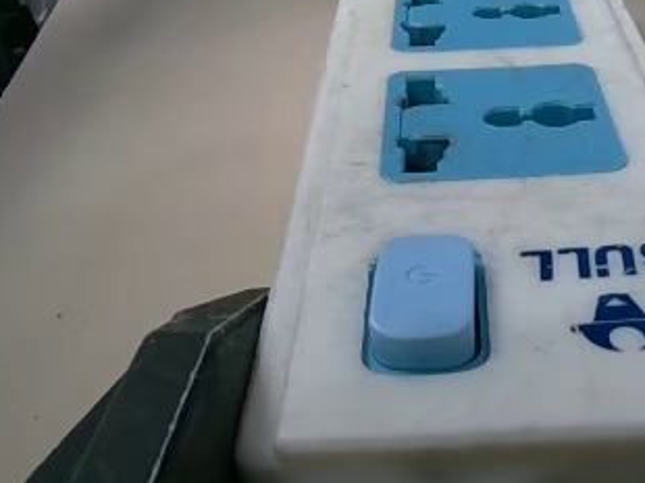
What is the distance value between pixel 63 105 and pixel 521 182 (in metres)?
0.17

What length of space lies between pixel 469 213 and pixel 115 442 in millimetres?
47

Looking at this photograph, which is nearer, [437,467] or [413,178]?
[437,467]

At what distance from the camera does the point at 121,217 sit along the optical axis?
18.5 centimetres

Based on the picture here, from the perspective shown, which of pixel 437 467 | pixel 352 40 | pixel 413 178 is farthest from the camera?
pixel 352 40

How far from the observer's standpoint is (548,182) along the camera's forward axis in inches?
3.89

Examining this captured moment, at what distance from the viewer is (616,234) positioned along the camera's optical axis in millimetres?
88

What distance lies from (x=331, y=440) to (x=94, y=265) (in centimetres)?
11.2

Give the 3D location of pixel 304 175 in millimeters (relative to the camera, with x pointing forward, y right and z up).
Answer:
(109, -2, 9)

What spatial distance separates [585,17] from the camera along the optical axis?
140 mm

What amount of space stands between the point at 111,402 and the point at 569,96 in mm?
78

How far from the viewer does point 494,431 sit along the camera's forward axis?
0.228 ft

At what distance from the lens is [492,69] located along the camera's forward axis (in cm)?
12.7

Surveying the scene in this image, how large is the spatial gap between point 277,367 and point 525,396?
0.02m

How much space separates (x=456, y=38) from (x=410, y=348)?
3.12 inches

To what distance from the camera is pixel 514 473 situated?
70mm

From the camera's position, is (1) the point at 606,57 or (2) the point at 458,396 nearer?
(2) the point at 458,396

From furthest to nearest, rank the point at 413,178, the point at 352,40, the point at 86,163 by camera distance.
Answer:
the point at 86,163 > the point at 352,40 > the point at 413,178

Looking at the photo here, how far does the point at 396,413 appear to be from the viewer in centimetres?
7.2

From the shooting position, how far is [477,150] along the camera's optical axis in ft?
0.35

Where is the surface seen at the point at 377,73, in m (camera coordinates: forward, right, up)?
(0.132, 0.009, 0.027)

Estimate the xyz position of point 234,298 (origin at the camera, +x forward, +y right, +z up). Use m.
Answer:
(0.095, -0.010, -0.006)

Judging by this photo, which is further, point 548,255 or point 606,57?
point 606,57
